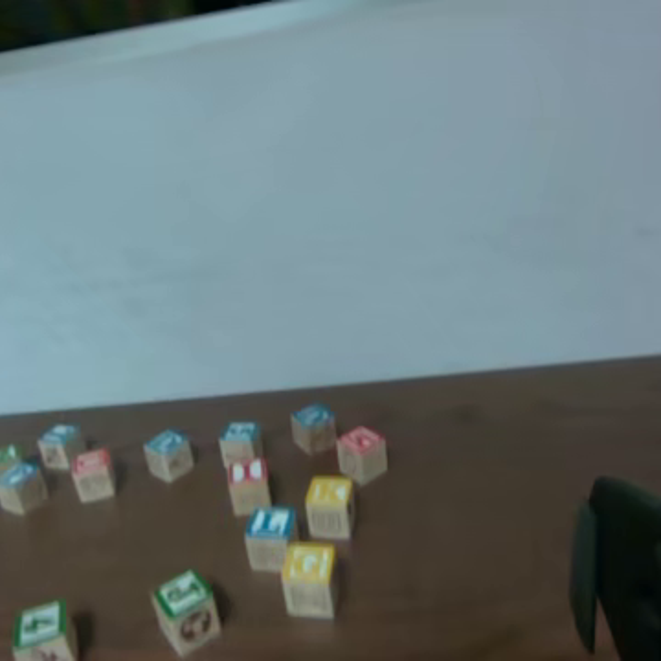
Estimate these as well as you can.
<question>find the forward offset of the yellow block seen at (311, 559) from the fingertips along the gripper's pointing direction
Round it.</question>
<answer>21 centimetres.</answer>
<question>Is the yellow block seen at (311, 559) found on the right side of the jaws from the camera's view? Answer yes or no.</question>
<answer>Yes.</answer>
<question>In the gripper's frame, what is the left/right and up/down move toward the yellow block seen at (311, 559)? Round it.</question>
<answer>Right by 3 centimetres, down by 21 centimetres.</answer>
